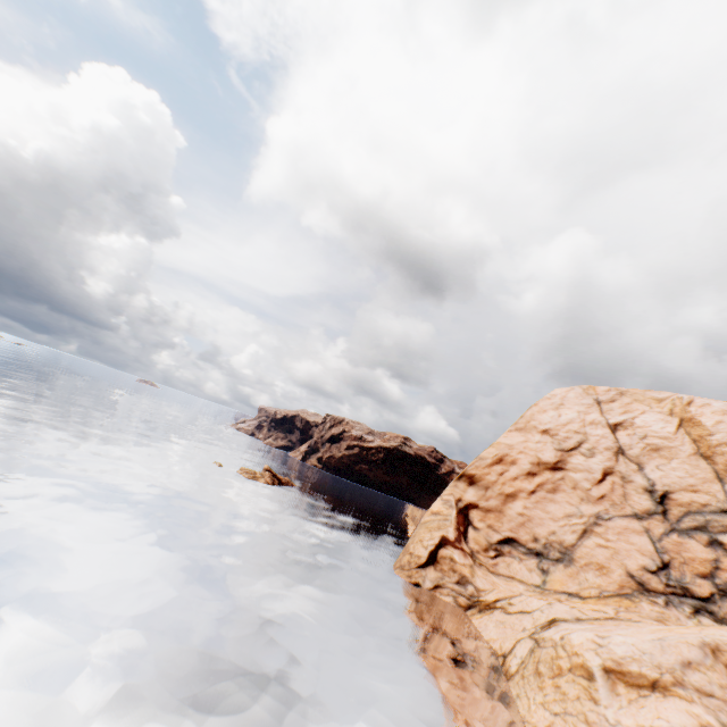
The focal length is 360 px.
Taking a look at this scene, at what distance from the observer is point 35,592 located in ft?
50.5

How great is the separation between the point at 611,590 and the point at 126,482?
4392cm

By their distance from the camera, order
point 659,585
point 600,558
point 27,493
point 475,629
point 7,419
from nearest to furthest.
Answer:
1. point 27,493
2. point 475,629
3. point 659,585
4. point 600,558
5. point 7,419

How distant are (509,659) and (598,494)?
22637 millimetres

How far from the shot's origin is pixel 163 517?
1110 inches

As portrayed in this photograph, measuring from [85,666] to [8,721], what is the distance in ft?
8.85

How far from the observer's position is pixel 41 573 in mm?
16766

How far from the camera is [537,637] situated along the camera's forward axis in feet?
72.9

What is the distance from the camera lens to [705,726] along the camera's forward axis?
1400 centimetres

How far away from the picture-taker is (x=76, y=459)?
3525 centimetres

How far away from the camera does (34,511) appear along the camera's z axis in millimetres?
22156

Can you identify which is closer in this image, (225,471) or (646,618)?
(646,618)

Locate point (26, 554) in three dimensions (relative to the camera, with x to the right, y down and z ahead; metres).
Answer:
(-16.40, 9.32, 17.70)

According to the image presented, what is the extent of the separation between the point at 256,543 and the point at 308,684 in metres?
15.4

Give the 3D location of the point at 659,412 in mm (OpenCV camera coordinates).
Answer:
(33936, 5667, 41688)

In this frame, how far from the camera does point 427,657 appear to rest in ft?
68.8

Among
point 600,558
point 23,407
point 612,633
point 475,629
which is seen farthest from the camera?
point 23,407

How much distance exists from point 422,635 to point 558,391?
38.8 metres

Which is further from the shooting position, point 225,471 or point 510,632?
point 225,471

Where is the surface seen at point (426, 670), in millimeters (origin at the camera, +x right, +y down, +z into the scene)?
(3385, 16497, 19516)

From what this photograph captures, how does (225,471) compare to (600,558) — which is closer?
(600,558)

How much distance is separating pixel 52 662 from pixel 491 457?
43.0 metres

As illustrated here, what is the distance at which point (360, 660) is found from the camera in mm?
18406
